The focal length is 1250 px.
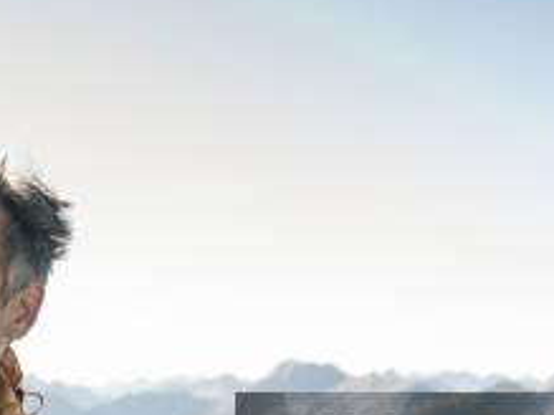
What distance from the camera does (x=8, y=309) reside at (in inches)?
246

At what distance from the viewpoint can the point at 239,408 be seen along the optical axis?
47.0m

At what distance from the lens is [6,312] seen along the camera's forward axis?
622 centimetres

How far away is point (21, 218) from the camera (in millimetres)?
6419
